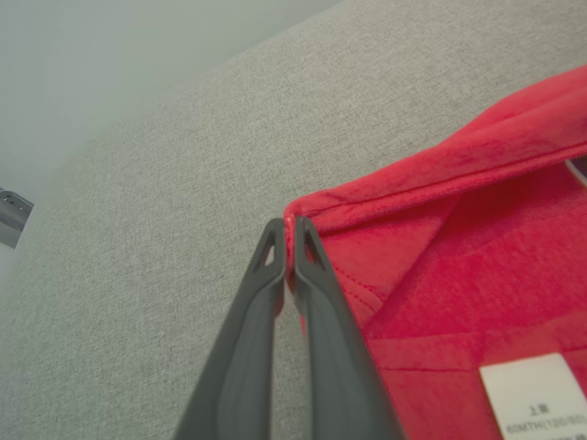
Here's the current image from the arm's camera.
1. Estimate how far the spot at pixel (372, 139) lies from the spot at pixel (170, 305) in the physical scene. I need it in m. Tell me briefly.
It's about 0.157 meters.
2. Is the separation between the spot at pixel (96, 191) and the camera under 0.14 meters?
No
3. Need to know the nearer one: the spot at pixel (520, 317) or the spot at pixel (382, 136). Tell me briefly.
Going with the spot at pixel (520, 317).
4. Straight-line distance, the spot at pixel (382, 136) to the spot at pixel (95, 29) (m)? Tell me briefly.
Close to 0.612 meters.
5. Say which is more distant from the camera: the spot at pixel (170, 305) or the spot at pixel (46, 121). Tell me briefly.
That would be the spot at pixel (46, 121).
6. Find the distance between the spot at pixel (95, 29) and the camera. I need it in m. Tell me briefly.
Close to 0.507 meters.
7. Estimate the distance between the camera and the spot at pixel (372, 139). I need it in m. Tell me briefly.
0.185 meters from the camera.
